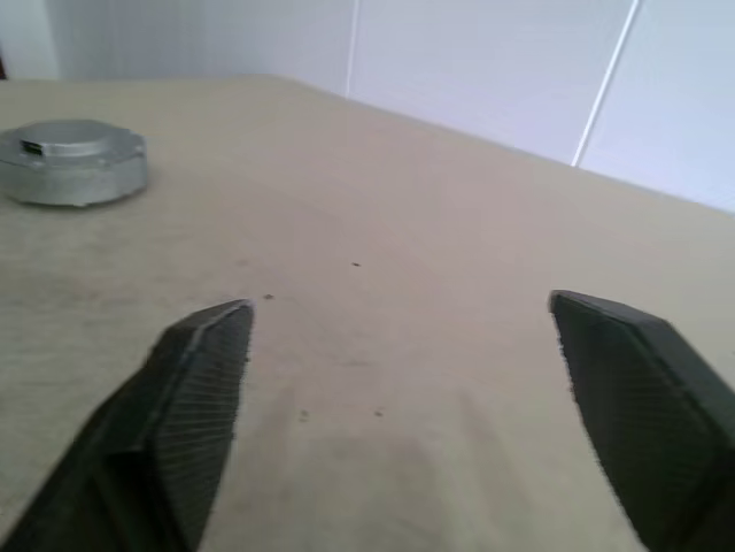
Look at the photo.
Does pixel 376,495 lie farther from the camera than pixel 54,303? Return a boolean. False
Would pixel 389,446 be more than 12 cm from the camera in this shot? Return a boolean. True
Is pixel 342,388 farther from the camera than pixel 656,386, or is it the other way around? Pixel 342,388
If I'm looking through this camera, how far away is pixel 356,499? 14.1 cm
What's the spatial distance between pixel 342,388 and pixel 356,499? 5.0 cm
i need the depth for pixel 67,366 17.4 cm
